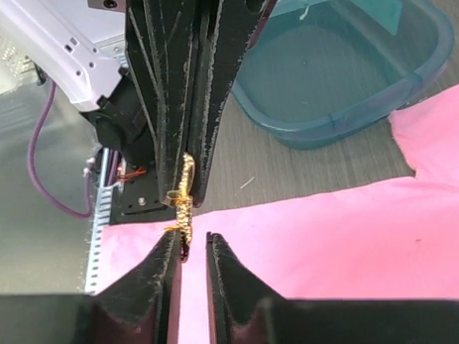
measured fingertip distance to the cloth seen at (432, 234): 353 mm
